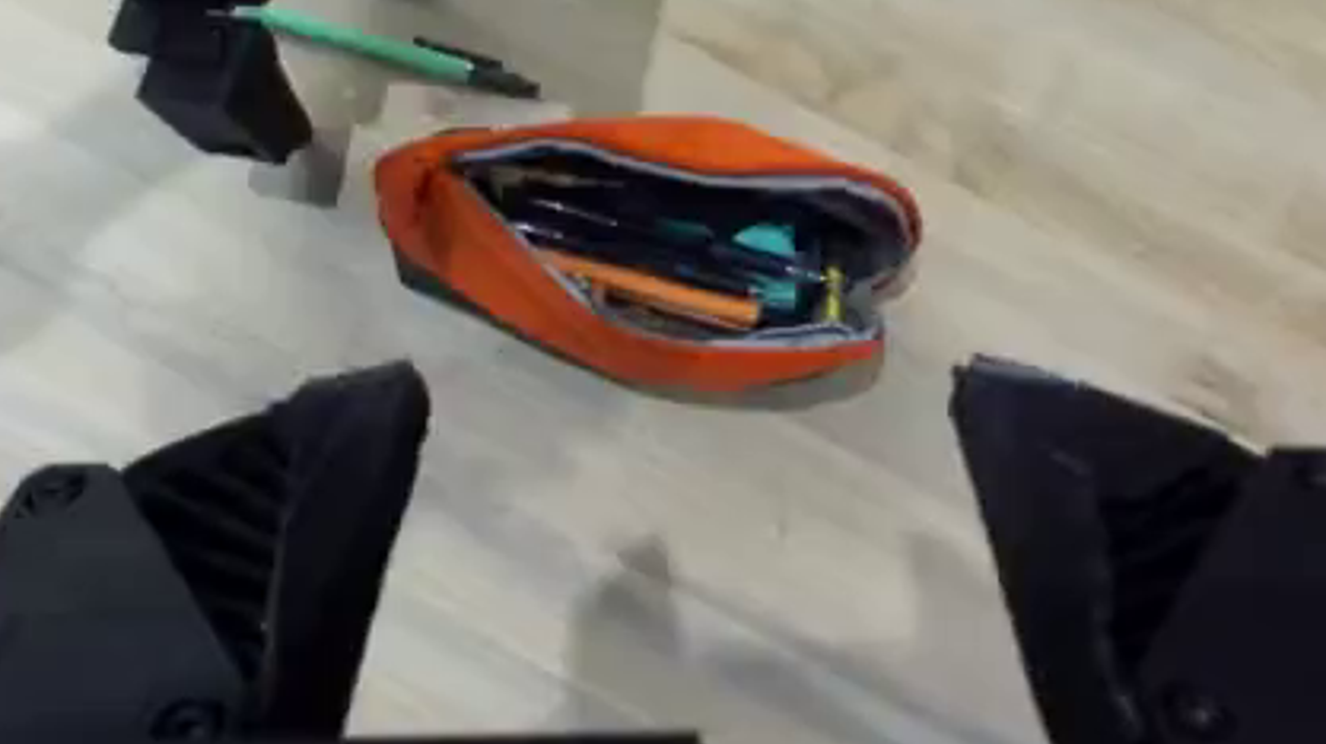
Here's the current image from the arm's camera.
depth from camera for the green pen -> about 545mm
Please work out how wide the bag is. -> about 107mm
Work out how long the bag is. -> about 221mm
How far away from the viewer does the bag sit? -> about 505mm
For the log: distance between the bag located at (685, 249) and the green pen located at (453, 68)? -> about 145mm
